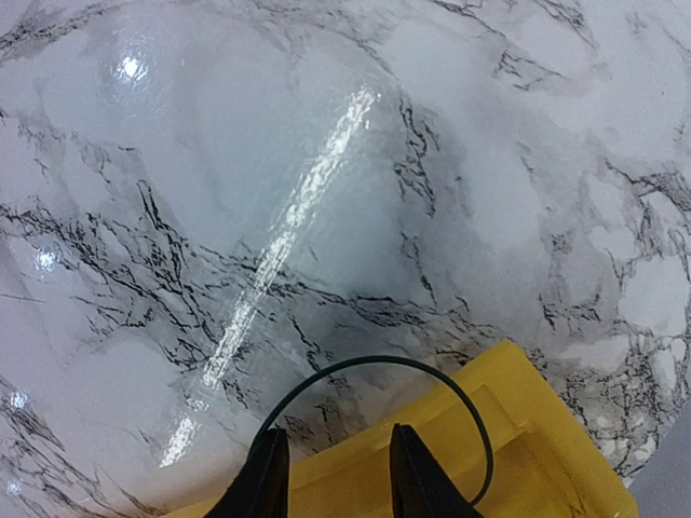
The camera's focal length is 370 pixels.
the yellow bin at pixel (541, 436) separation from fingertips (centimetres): 5.7
